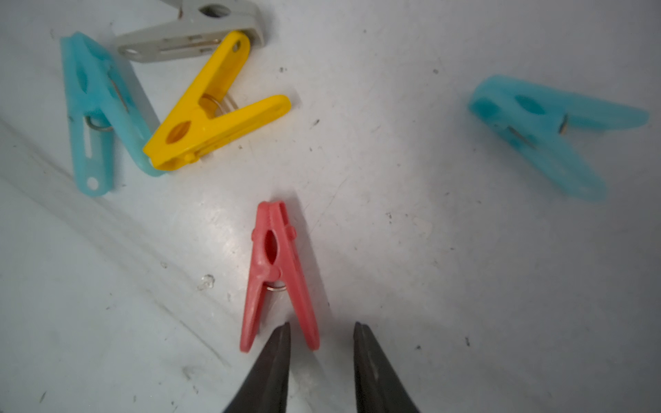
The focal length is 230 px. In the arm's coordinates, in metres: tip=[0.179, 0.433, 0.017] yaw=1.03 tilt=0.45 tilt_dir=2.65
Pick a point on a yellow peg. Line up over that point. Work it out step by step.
Yellow peg: at (193, 132)
Going straight down, the gripper lands at: (325, 336)
Offset right in the picture ≈ -0.050 m
Offset up in the picture ≈ 0.076 m
Picture right, in the arm's axes = (cos(yaw), sin(yaw)) = (cos(1.03), sin(1.03)) = (0.515, 0.857)
Picture up, in the arm's axes = (-sin(yaw), cos(yaw)) = (-0.857, 0.515)
Move = offset right × picture right + offset up × picture up = -0.050 × (0.515, 0.857) + 0.076 × (-0.857, 0.515) = (-0.091, -0.004) m
New position = tip + move = (0.179, 0.433) + (-0.091, -0.004) = (0.088, 0.429) m
Length of the move = √((-0.091)² + (-0.004)²) = 0.091 m
Lined up to begin with (within 0.02 m)? 0.091 ≥ 0.02, so no
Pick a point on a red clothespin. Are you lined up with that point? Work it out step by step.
Red clothespin: at (274, 261)
Going straight down, the gripper lands at: (325, 336)
Offset right in the picture ≈ -0.021 m
Offset up in the picture ≈ 0.029 m
Picture right, in the arm's axes = (cos(yaw), sin(yaw)) = (cos(1.03), sin(1.03)) = (0.515, 0.857)
Picture up, in the arm's axes = (-sin(yaw), cos(yaw)) = (-0.857, 0.515)
Move = offset right × picture right + offset up × picture up = -0.021 × (0.515, 0.857) + 0.029 × (-0.857, 0.515) = (-0.036, -0.003) m
New position = tip + move = (0.179, 0.433) + (-0.036, -0.003) = (0.143, 0.430) m
Length of the move = √((-0.036)² + (-0.003)²) = 0.036 m
Lined up (within 0.02 m)? 0.036 ≥ 0.02, so no
